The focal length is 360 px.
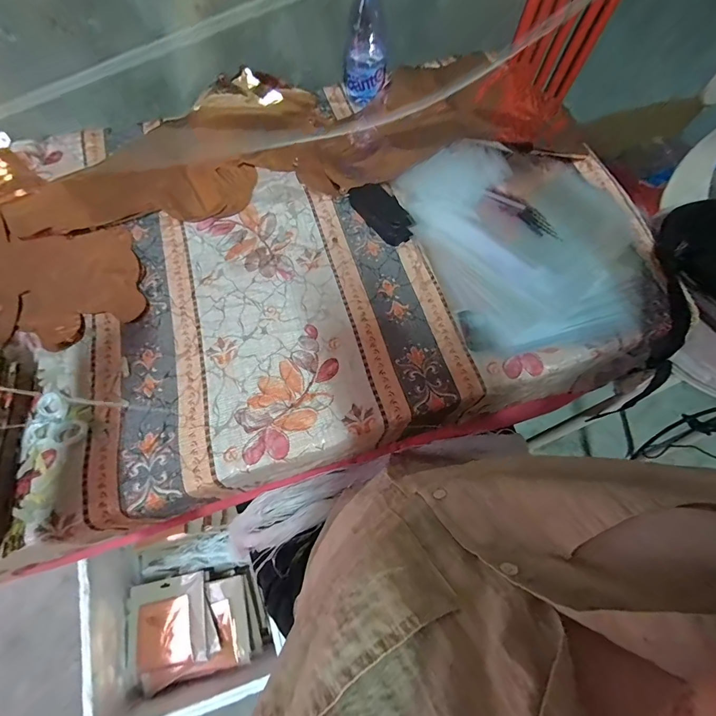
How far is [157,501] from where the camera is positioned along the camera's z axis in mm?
361

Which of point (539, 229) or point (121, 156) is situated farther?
point (121, 156)

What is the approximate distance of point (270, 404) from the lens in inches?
15.98

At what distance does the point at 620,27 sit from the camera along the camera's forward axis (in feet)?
3.350

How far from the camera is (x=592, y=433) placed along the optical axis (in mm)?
1179

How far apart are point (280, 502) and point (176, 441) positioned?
0.634 feet

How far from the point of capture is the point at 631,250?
0.478 meters

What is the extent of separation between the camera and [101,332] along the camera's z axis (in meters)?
0.441

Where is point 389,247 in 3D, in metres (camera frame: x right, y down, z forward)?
(0.045, -0.155, 0.502)

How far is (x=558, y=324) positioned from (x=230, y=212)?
1.547ft

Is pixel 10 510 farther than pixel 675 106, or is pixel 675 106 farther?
pixel 675 106

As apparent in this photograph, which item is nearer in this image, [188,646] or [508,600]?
[508,600]

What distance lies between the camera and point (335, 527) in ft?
1.370

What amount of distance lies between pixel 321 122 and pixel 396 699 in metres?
0.698

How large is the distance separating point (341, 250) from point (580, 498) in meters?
0.403

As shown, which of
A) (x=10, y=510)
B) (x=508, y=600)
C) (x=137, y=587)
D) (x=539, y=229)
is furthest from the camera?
(x=137, y=587)

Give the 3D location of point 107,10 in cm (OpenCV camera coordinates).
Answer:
(-32.5, -45.0, 46.3)

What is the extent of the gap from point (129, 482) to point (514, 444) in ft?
1.657

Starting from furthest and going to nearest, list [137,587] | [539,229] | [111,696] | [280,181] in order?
[137,587] > [111,696] > [280,181] > [539,229]

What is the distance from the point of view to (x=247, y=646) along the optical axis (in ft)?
2.422

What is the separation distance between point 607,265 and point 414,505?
16.01 inches

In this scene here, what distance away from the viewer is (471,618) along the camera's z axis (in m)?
0.196

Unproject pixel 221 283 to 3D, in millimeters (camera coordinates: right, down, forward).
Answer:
(-183, -99, 478)
